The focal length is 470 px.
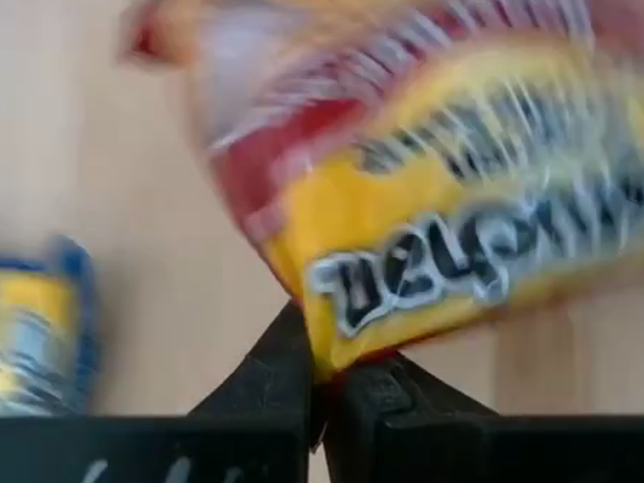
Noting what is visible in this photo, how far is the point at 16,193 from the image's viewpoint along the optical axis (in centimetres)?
18.5

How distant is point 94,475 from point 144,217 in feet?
0.496

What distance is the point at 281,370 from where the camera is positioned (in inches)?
2.75

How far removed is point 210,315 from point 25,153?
0.359ft

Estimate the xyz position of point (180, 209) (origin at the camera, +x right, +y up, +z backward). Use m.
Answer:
(-0.053, 0.012, -0.170)

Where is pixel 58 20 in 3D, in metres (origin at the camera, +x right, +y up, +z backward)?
(-0.112, 0.094, -0.186)

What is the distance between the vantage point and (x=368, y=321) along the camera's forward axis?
0.086 metres

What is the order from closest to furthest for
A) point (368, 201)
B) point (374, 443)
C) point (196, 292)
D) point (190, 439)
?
point (190, 439), point (374, 443), point (368, 201), point (196, 292)

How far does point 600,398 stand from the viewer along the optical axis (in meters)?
0.142

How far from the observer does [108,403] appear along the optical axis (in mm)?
171

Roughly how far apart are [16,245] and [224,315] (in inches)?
3.91

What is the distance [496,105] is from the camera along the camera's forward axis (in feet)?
0.339

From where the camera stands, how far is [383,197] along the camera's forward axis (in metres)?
0.094

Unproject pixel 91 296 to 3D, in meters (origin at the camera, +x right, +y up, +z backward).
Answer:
(-0.084, -0.020, -0.161)

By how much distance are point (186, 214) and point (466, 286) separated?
0.111 metres

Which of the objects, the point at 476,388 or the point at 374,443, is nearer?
the point at 374,443

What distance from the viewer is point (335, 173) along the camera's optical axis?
9.5cm

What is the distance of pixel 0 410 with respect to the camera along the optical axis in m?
0.144

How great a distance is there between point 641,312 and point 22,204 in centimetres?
22.5

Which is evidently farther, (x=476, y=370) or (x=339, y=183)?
(x=476, y=370)

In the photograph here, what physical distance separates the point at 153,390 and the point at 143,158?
88 millimetres

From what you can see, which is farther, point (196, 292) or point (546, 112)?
point (196, 292)

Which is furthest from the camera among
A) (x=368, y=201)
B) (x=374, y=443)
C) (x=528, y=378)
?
(x=528, y=378)
